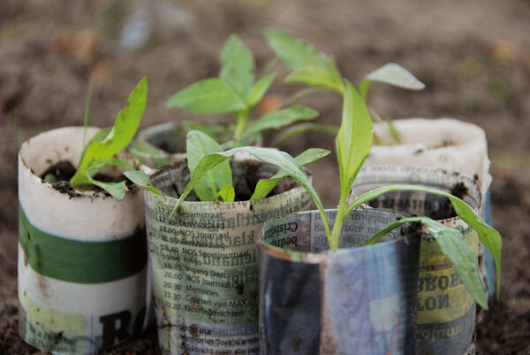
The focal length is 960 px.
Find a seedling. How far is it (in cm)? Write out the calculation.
Pixel: (330, 78)
Opposite edges: (268, 44), (424, 87)
Apparent size = √((424 - 268)² + (87 - 44)²) = 162 px
Physical size ≈ 6.5 cm
Depth = focal length × physical size / apparent size = 960 × 6.5 / 162 = 38.5 cm
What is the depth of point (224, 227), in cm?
30.6
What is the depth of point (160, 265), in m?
0.319
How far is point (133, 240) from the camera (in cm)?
34.0
